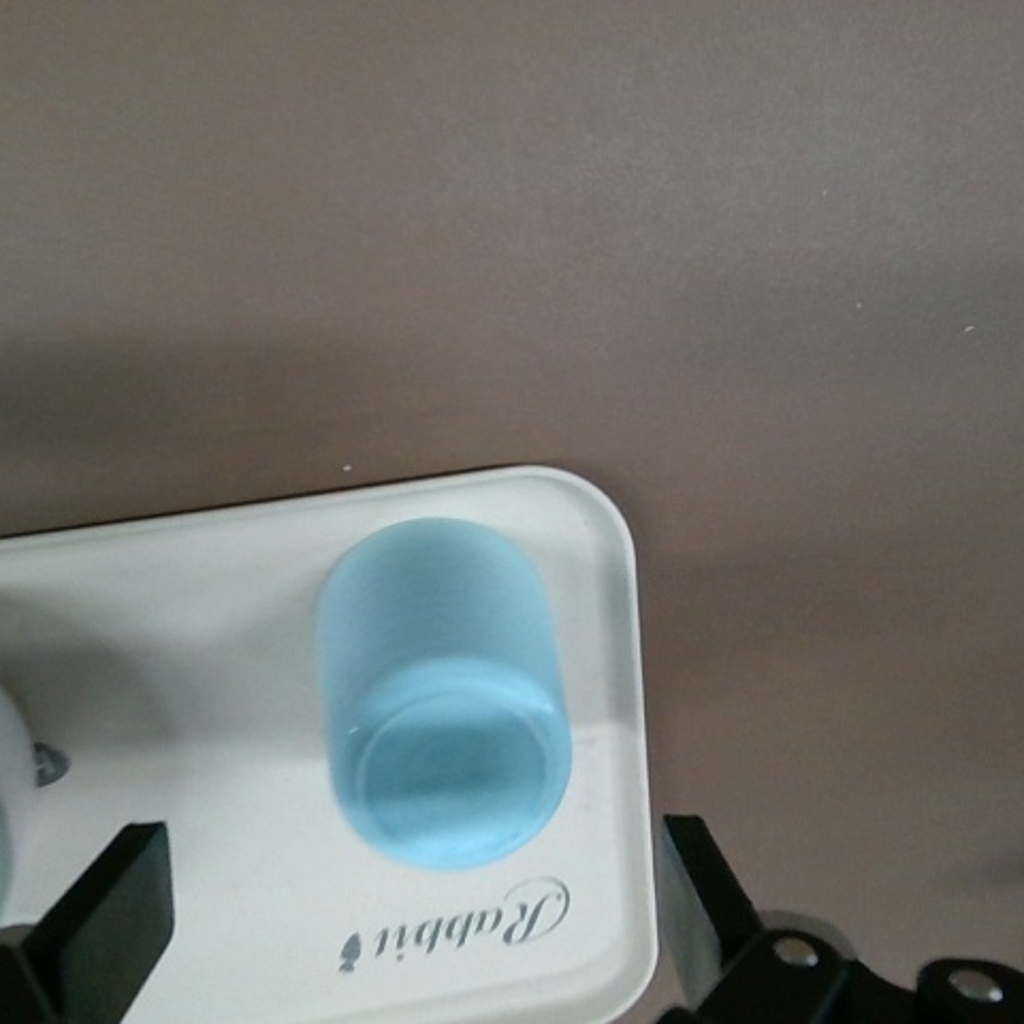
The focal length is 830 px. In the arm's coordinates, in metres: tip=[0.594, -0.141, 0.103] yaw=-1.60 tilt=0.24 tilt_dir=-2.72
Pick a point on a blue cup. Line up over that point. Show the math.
Blue cup: pixel (442, 692)
Spot straight below the gripper: (415, 773)
Gap right in the image ≈ 0.006 m
Gap up in the image ≈ 0.018 m
Image right, in the arm's axes = (cos(yaw), sin(yaw)) = (cos(-1.60), sin(-1.60)) = (-0.029, -1.000)
Image up, in the arm's axes = (-sin(yaw), cos(yaw)) = (1.000, -0.029)
Move = gap right * image right + gap up * image up = 0.006 * (-0.029, -1.000) + 0.018 * (1.000, -0.029) = (0.018, -0.007) m
Target = tip + move = (0.594, -0.141) + (0.018, -0.007) = (0.612, -0.148) m
Distance to move = sqrt(0.018^2 + (-0.007)^2) = 0.019 m
Lined up before the move (within 0.02 m)? 0.019 < 0.02, so yes
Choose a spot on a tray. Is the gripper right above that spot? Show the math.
Tray: pixel (208, 619)
Spot straight below the gripper: (415, 773)
Gap right in the image ≈ -0.061 m
Gap up in the image ≈ 0.004 m
Image right, in the arm's axes = (cos(yaw), sin(yaw)) = (cos(-1.60), sin(-1.60)) = (-0.029, -1.000)
Image up, in the arm's axes = (-sin(yaw), cos(yaw)) = (1.000, -0.029)
Move = gap right * image right + gap up * image up = -0.061 * (-0.029, -1.000) + 0.004 * (1.000, -0.029) = (0.006, 0.061) m
Target = tip + move = (0.594, -0.141) + (0.006, 0.061) = (0.600, -0.080) m
Distance to move = sqrt(0.006^2 + 0.061^2) = 0.061 m
Lined up (within 0.02 m)? 0.061 >= 0.02, so no
